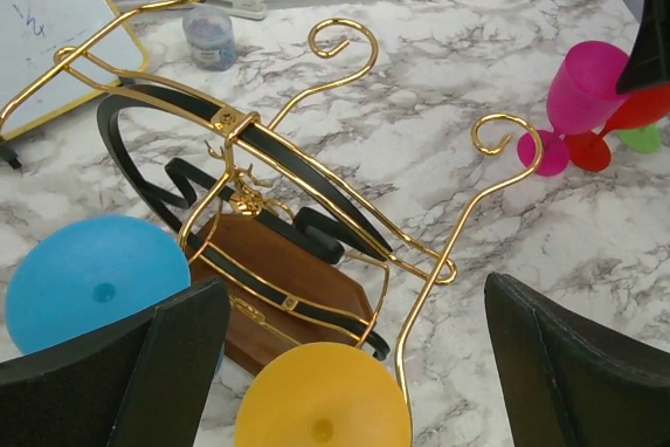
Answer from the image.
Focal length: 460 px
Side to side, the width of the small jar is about 0.057 m.
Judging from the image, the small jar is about 0.079 m long.
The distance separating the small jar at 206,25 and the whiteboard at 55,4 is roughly 0.158 m.
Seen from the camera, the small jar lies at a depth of 0.572 m.
